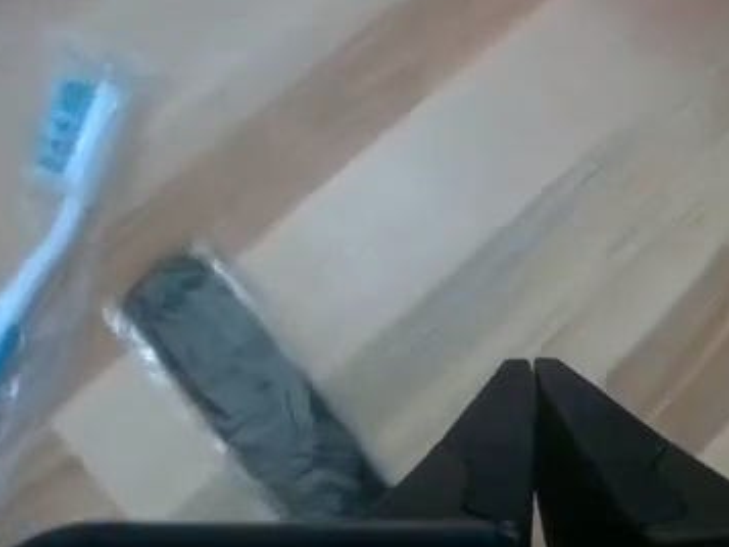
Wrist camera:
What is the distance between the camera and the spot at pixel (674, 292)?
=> The depth is 0.188 m.
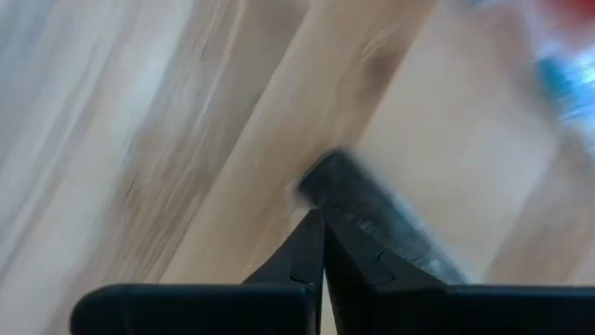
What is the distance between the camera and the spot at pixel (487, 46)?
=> The depth is 0.130 m.
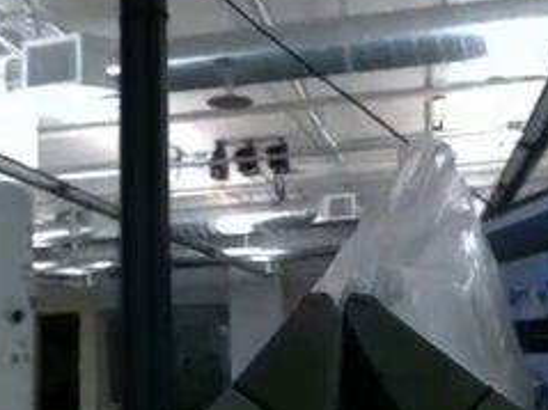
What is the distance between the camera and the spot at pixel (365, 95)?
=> The depth is 4.767 m.
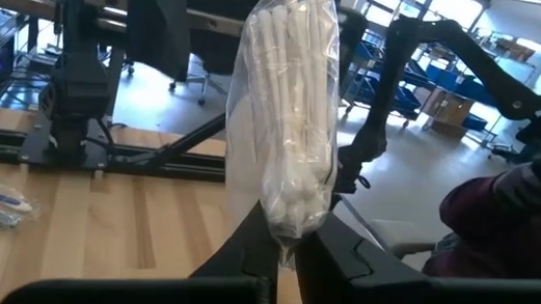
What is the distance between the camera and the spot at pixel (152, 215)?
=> The depth is 0.534 m.
